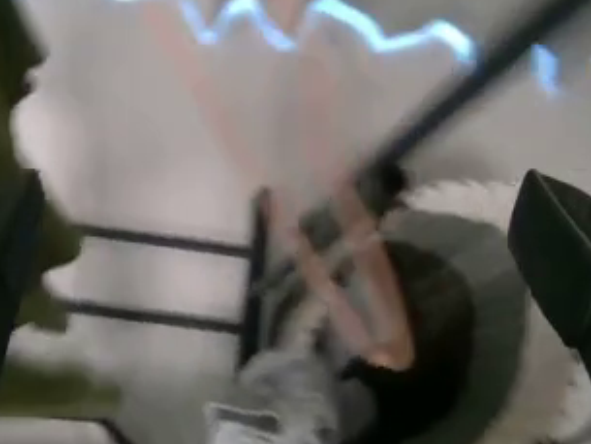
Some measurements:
farther of the point at (371, 433) and the point at (498, 194): point at (371, 433)
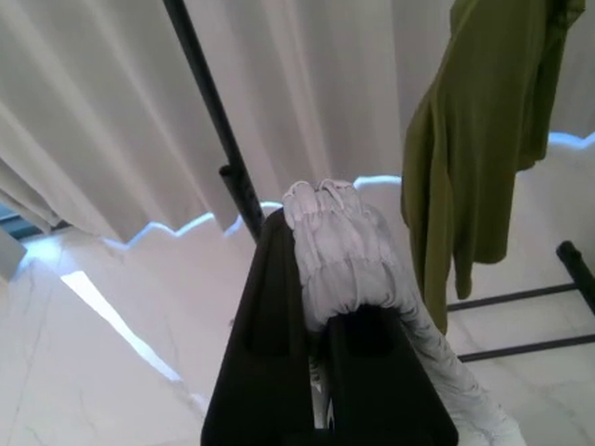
farther of the point at (587, 429) and the point at (147, 282): point at (147, 282)
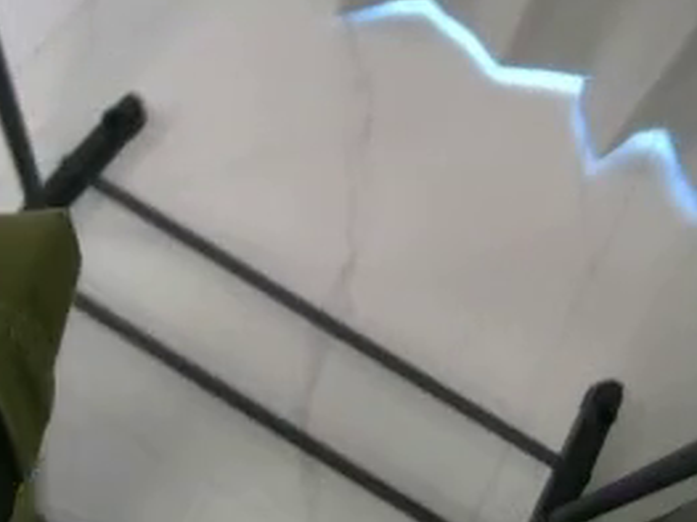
farther of the point at (616, 284) and the point at (306, 480): point at (616, 284)
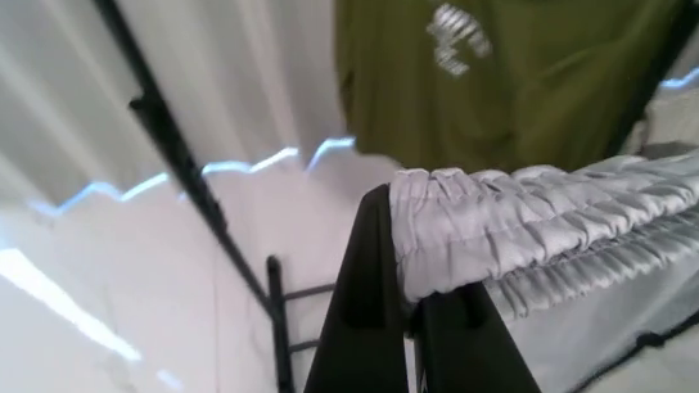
farther of the point at (693, 122) and the point at (663, 50): point at (693, 122)
